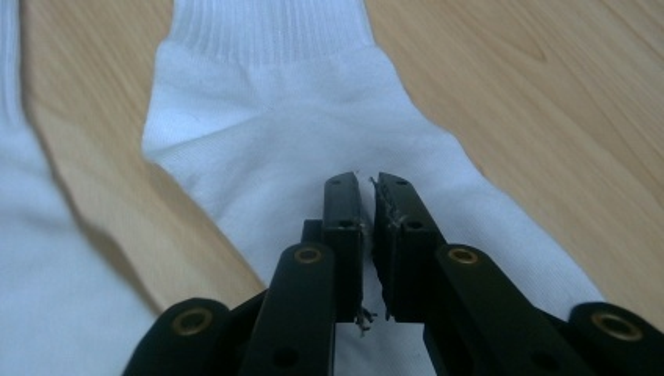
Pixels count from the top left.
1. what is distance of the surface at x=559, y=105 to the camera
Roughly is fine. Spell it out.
six inches
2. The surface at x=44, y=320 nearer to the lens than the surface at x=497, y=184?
yes
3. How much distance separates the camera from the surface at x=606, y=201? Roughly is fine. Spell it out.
five inches
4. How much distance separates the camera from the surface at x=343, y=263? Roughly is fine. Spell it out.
three inches
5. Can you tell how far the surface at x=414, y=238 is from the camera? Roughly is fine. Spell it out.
three inches
